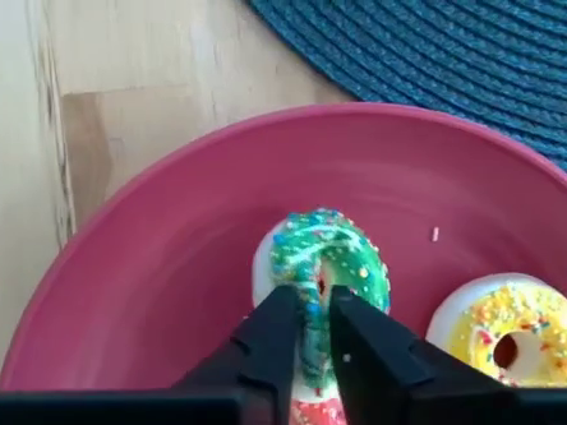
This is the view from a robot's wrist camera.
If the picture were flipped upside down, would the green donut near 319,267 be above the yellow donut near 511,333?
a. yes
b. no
b
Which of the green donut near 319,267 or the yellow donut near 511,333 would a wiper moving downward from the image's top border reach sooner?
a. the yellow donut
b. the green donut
b
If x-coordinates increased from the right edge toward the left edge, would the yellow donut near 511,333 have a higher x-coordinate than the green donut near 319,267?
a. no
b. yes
a
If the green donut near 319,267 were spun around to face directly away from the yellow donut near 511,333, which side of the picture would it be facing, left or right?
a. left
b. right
a
